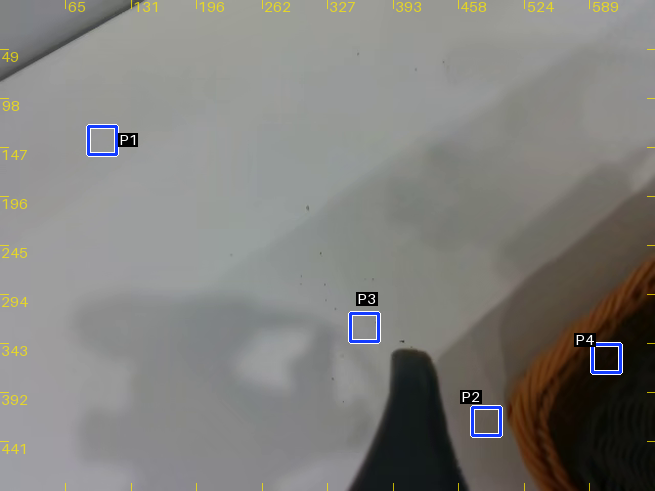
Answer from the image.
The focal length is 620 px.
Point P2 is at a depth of 15.2in.
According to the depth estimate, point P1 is 14.5in from the camera.
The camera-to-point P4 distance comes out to 14.1in.
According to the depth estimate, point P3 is 15.0in from the camera.
